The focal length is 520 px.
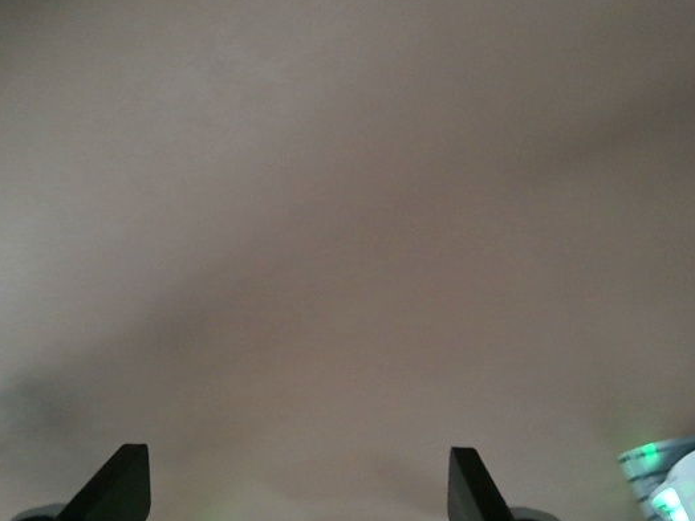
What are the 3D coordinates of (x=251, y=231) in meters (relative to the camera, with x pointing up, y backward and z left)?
(0.036, -0.641, 0.120)

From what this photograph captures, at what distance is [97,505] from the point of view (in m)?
0.115

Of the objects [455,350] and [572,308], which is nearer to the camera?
[572,308]

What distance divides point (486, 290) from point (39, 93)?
1.938 feet

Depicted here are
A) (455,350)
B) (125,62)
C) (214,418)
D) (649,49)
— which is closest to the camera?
(649,49)

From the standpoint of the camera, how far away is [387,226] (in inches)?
23.75

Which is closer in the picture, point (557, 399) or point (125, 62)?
point (125, 62)

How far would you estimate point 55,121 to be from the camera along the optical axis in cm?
62.9

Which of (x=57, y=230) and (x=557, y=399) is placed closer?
(x=557, y=399)

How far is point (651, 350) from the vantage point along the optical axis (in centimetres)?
60.3

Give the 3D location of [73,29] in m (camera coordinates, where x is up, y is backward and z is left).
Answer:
(0.260, -0.574, 0.309)

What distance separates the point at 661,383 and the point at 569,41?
415 mm

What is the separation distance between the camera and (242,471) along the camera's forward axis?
2.765 ft

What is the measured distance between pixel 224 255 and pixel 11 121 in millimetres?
317

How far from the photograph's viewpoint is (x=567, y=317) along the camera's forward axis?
608 mm

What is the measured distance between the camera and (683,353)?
596 millimetres

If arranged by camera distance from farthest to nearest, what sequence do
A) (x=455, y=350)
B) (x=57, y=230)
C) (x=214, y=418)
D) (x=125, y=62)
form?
(x=214, y=418)
(x=57, y=230)
(x=455, y=350)
(x=125, y=62)

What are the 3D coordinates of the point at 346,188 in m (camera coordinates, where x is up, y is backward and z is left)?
(0.082, -0.593, 0.001)

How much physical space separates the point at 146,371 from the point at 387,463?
1.300ft

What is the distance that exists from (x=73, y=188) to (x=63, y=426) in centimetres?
46.8

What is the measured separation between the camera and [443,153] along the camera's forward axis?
555 mm

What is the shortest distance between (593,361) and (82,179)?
682mm

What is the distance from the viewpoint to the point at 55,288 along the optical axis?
74.9cm
